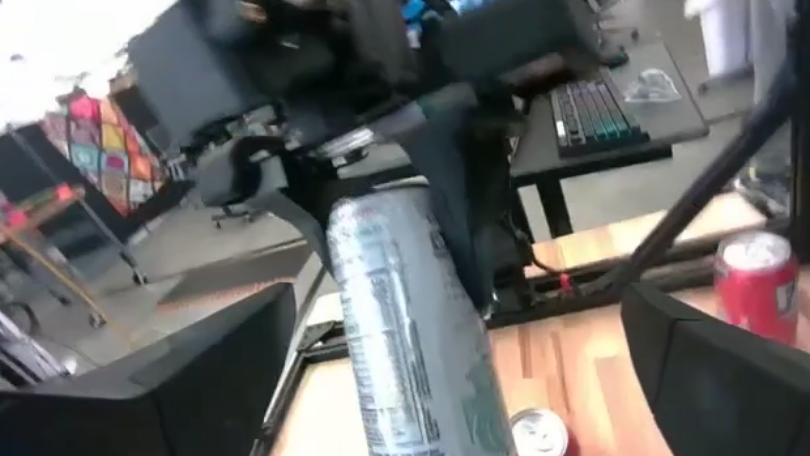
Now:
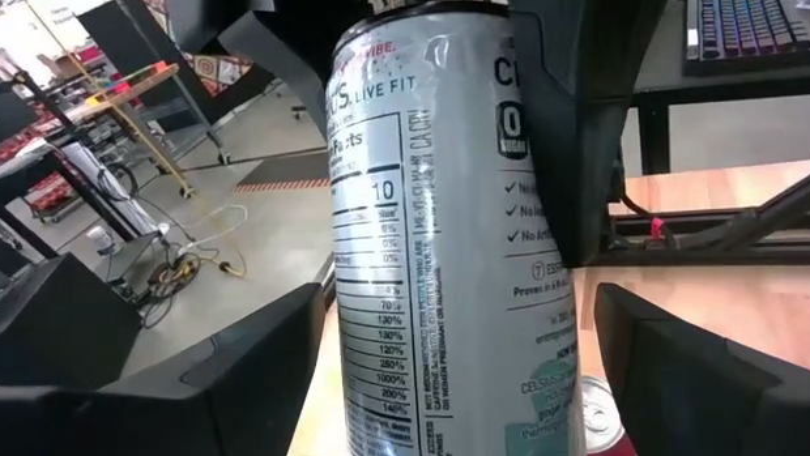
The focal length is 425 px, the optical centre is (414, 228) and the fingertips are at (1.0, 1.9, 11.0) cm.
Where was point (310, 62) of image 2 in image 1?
[311, 213]
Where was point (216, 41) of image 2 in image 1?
[239, 201]
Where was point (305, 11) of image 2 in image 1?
[303, 183]
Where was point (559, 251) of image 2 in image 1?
[474, 304]
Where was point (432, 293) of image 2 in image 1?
[410, 333]
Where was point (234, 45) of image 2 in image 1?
[253, 203]
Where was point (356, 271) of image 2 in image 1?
[362, 329]
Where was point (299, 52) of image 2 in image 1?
[305, 208]
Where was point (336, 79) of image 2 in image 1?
[338, 225]
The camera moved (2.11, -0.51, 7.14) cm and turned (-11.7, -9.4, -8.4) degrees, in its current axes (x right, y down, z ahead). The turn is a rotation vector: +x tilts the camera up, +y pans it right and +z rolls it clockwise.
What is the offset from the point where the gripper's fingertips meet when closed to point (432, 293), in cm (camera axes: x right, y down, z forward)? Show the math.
Match in image 1: (410, 333)
Lens distortion: small
Without the rotation = (410, 333) rotated by (11.7, 9.4, 8.4) degrees = (471, 248)
Disparity in y = 248 − 293 = -45 px
Pixels from centre = 248 − 228 = 20 px
Depth = (focal length × move down − pixels from centre × move ahead) ÷ disparity = (425 × (-0.51) − 20 × 7.14) ÷ (-45) = (-216.75 − 142.8) ÷ (-45) = -359.55 ÷ (-45) = 8.0 cm
Right of the camera = (x − centre x) × depth ÷ focal length = (432 − 414) × 8.0 ÷ 425 = 0.3 cm
Down from the camera = (y − centre y) × depth ÷ focal length = (293 − 228) × 8.0 ÷ 425 = 1.2 cm
From the fingertips = (right, down, depth) − fingertips = (0.3, 1.2, 8.0) − (1.0, 1.9, 11.0) = (-0.7, -0.7, -3.0) cm
Is that point where the fingertips would close? maybe
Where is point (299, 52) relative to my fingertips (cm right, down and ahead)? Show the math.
Match in image 1: (305, 208)
Lens distortion: small
Without the rotation = (305, 208) rotated by (11.7, 9.4, 8.4) degrees = (385, 110)
Disparity in x = 385 − 299 = 86 px
Pixels from centre = 385 − 414 = -29 px
Depth = (focal length × move right − pixels from centre × move ahead) ÷ disparity = (425 × 2.11 − (-29) × 7.14) ÷ 86 = (896.75 − (-207.06)) ÷ 86 = 1103.81 ÷ 86 = 12.8 cm
Right of the camera = (x − centre x) × depth ÷ focal length = (299 − 414) × 12.8 ÷ 425 = -3.5 cm
Down from the camera = (y − centre y) × depth ÷ focal length = (52 − 228) × 12.8 ÷ 425 = -5.3 cm
From the fingertips = (right, down, depth) − fingertips = (-3.5, -5.3, 12.8) − (1.0, 1.9, 11.0) = (-4.5, -7.2, 1.8) cm
Is that point where the fingertips would close? no
